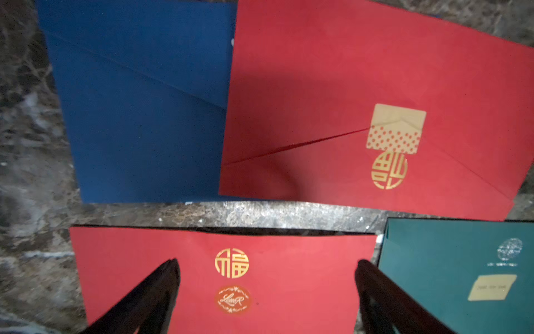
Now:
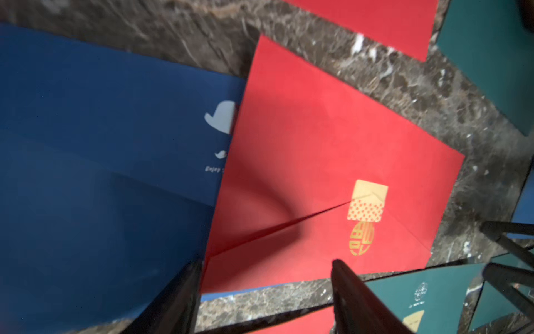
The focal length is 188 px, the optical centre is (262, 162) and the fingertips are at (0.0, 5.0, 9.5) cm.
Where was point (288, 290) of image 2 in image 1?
[319, 210]
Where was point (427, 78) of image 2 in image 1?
out of view
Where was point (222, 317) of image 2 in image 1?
[260, 220]
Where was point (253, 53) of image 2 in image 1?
out of view
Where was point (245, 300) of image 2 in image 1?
[278, 210]
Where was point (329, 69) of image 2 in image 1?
out of view
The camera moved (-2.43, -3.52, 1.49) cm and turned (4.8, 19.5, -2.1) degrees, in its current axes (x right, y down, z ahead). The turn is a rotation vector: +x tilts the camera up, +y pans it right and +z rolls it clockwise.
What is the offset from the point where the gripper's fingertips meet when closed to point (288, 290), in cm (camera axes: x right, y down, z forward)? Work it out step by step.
Same point in image 1: (319, 210)
Lens distortion: small
Without the rotation = (319, 210) rotated by (-4.8, -19.5, 2.1) degrees = (252, 226)
Disparity in y = 226 - 290 = -64 px
Pixels from centre = 226 - 162 = 64 px
Depth = (focal length * move down - pixels from centre * move ahead) / disparity = (188 * (-3.52) - 64 * 1.49) / (-64) = (-661.76 - 95.36) / (-64) = -757.12 / (-64) = 11.8 cm
Right of the camera ≈ 1.7 cm
Down from the camera ≈ 7.6 cm
From the fingertips = (right, down, depth) - fingertips = (1.7, 7.6, 11.8) - (0.0, 5.0, 9.5) = (1.7, 2.6, 2.3) cm
Would the fingertips close on that exact spot? no
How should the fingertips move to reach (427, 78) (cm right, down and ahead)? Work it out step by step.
Same point in image 1: out of view, so can't triangulate
Estimated depth ≈ 13.8 cm
Right of the camera ≈ 12.2 cm
Down from the camera ≈ -5.8 cm
From the fingertips = (right, down, depth) - fingertips = (12.2, -5.8, 13.8) - (0.0, 5.0, 9.5) = (12.2, -10.8, 4.3) cm
Would the fingertips close on that exact spot? no
